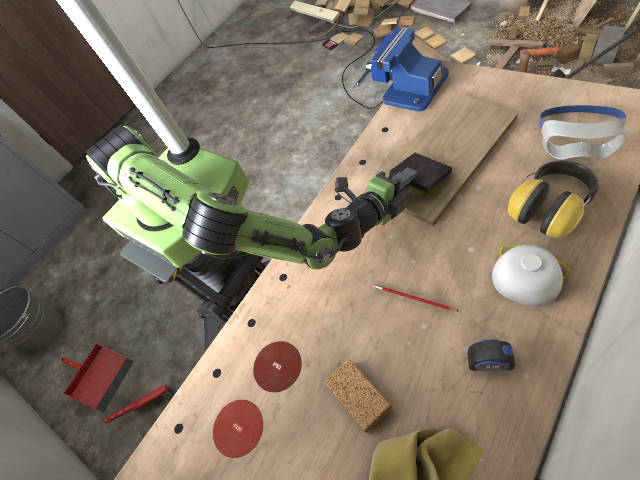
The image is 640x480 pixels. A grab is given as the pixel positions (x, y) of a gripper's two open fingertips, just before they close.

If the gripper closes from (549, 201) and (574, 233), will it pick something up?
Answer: Yes

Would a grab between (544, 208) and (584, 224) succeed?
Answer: Yes

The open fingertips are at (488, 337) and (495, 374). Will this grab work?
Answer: Yes

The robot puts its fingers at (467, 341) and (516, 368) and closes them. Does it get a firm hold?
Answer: Yes

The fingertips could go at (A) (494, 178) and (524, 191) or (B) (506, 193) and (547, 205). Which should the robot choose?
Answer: B

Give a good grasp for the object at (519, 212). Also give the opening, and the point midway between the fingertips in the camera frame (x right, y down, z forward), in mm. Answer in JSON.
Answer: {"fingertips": [[509, 191], [544, 206]], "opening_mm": 71, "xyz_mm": [407, -80, 820]}

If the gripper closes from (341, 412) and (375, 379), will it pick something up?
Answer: Yes

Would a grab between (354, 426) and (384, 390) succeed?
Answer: Yes

